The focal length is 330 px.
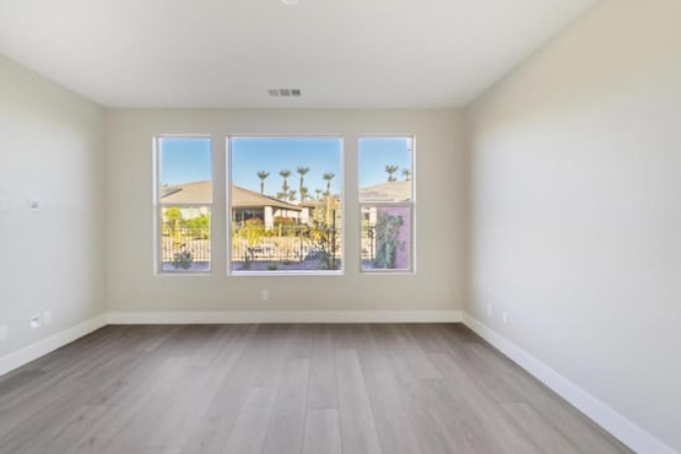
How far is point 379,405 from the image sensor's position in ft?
8.11

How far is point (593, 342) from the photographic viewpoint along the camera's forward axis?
2.35m

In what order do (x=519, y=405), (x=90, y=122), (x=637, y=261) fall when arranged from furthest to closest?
(x=90, y=122)
(x=519, y=405)
(x=637, y=261)

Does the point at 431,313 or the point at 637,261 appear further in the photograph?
the point at 431,313

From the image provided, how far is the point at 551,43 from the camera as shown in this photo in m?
2.68

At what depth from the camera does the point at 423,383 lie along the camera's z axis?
281 centimetres

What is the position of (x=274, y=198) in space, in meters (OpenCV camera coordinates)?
(-0.91, -0.39, 4.38)

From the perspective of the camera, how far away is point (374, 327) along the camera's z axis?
4192 mm

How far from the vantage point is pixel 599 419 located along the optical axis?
229 cm

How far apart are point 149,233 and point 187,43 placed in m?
2.56

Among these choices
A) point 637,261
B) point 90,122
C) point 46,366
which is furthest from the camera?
point 90,122

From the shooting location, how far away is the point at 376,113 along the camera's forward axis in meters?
4.31

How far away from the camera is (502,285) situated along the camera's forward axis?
138 inches

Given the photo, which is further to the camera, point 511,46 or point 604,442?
point 511,46

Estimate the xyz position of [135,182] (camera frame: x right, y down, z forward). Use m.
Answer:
(-2.67, -0.58, 4.13)

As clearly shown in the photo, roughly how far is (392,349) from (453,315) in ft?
4.25

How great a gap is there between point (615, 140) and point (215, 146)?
3.99 meters

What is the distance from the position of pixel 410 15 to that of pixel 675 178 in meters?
1.83

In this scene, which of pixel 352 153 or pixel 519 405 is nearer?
pixel 519 405

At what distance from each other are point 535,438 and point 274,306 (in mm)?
2989

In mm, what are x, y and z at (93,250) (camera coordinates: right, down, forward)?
(-3027, 289, 3903)

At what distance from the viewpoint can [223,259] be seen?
4.25m

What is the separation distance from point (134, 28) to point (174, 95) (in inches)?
53.9
